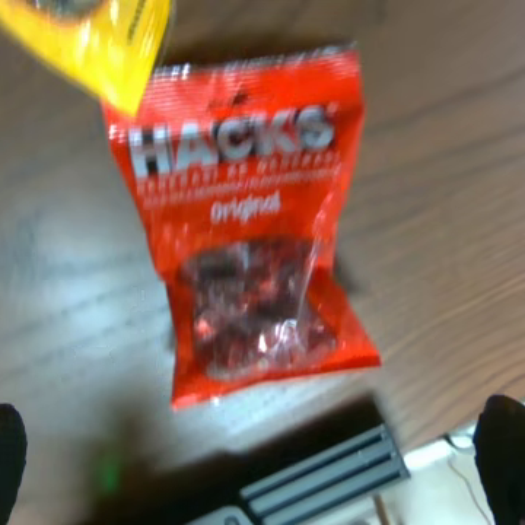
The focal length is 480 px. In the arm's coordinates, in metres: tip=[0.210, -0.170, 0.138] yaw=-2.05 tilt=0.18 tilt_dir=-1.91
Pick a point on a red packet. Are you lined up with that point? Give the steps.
Red packet: pixel (236, 146)
Spot straight below the gripper: (195, 230)
Offset right in the image ~ 0.019 m
Offset up in the image ~ 0.036 m
Image right, in the arm's axes = (cos(yaw), sin(yaw)) = (cos(-2.05), sin(-2.05)) = (-0.461, -0.887)
Image up, in the arm's axes = (-sin(yaw), cos(yaw)) = (0.887, -0.461)
Move = offset right * image right + offset up * image up = 0.019 * (-0.461, -0.887) + 0.036 * (0.887, -0.461) = (0.023, -0.033) m
New position = tip + move = (0.210, -0.170) + (0.023, -0.033) = (0.233, -0.203) m
Length of the move = sqrt(0.023**2 + (-0.033)**2) = 0.040 m
Lined up (within 0.02 m)? 0.040 >= 0.02, so no
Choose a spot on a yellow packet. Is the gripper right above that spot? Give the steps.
Yellow packet: pixel (99, 44)
Spot straight below the gripper: (195, 230)
Offset right in the image ~ -0.032 m
Offset up in the image ~ 0.075 m
Image right, in the arm's axes = (cos(yaw), sin(yaw)) = (cos(-2.05), sin(-2.05)) = (-0.461, -0.887)
Image up, in the arm's axes = (-sin(yaw), cos(yaw)) = (0.887, -0.461)
Move = offset right * image right + offset up * image up = -0.032 * (-0.461, -0.887) + 0.075 * (0.887, -0.461) = (0.081, -0.006) m
New position = tip + move = (0.210, -0.170) + (0.081, -0.006) = (0.291, -0.176) m
Length of the move = sqrt(0.081**2 + (-0.006)**2) = 0.081 m
Lined up (within 0.02 m)? 0.081 >= 0.02, so no
